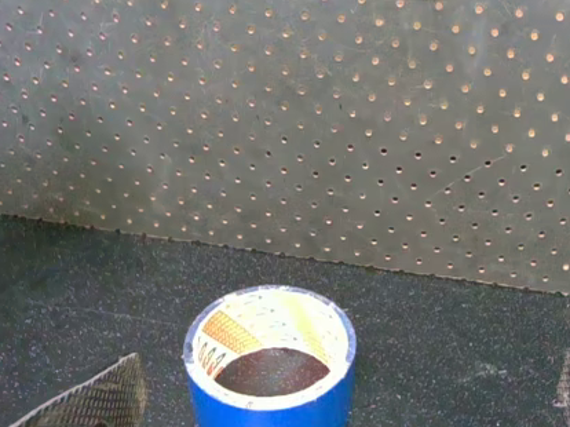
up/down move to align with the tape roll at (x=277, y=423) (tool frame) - down: 11.0 cm
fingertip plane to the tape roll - 6.6 cm
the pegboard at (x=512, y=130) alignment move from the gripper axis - right: 10.9 cm / down: 2.2 cm
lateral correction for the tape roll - left
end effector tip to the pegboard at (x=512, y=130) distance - 26.4 cm
